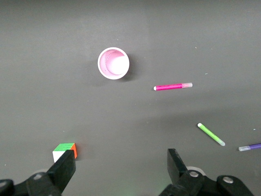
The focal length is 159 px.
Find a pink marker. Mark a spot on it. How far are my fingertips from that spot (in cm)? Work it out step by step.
Where the fingertips would meet: at (121, 159), depth: about 16.4 cm
Pink marker: at (173, 87), depth: about 55.1 cm
Forward = object depth - fingertip depth = 55.1 - 16.4 = 38.7 cm
Right of the fingertips: about 15.7 cm
Down from the fingertips: about -10.6 cm
Total distance = sqrt(forward^2 + right^2 + down^2) = sqrt(38.7^2 + 15.7^2 + (-10.6)^2) = 43.1 cm
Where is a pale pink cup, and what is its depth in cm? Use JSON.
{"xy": [114, 63], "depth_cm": 54.3}
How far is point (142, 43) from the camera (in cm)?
52.7
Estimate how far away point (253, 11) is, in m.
0.495
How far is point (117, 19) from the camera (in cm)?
51.2
